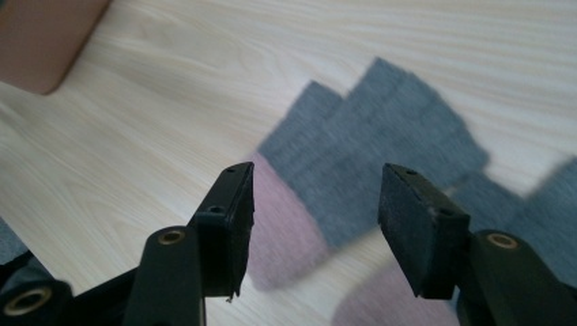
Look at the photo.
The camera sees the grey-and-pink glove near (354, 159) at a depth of 18.1 centimeters.
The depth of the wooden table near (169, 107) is 26.5 centimeters.
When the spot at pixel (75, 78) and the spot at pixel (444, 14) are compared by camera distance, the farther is the spot at pixel (75, 78).
